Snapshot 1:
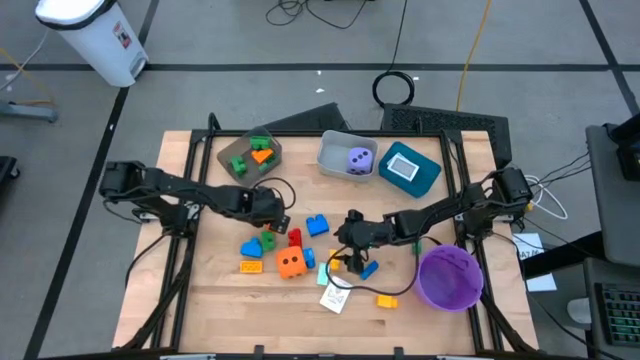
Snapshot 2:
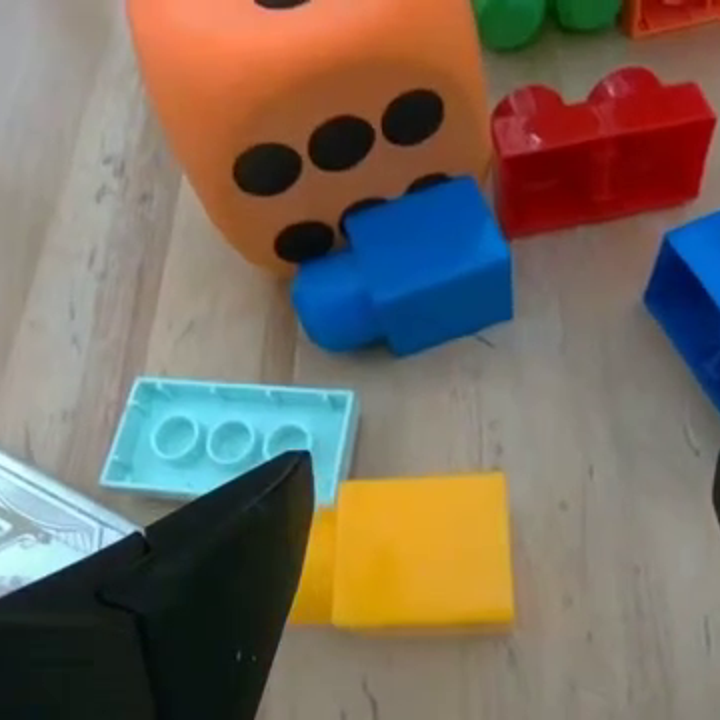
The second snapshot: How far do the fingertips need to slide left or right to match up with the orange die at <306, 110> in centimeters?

left by 4.3

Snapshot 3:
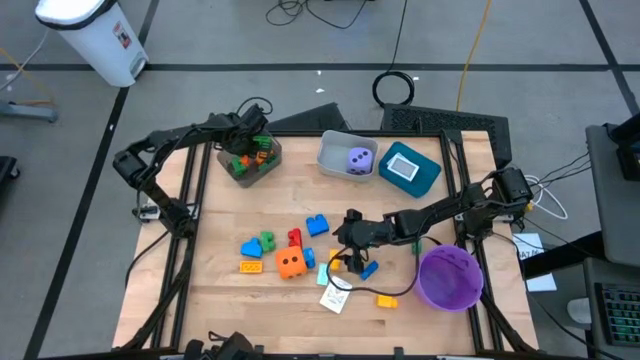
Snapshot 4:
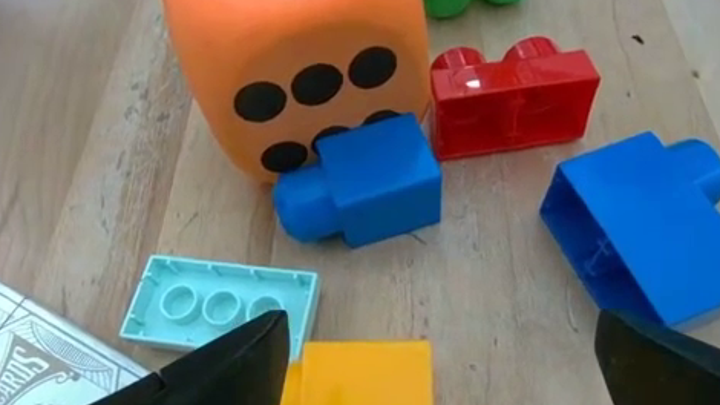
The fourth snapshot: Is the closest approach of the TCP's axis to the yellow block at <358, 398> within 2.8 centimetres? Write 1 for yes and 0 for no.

0

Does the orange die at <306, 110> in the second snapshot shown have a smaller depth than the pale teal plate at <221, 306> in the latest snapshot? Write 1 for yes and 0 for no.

1

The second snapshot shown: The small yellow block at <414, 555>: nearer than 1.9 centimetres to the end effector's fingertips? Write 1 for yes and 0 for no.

0

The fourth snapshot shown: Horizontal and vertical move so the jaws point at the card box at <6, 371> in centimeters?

left by 13.6, down by 3.9

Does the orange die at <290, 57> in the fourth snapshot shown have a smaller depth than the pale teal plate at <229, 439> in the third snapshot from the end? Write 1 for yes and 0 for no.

1

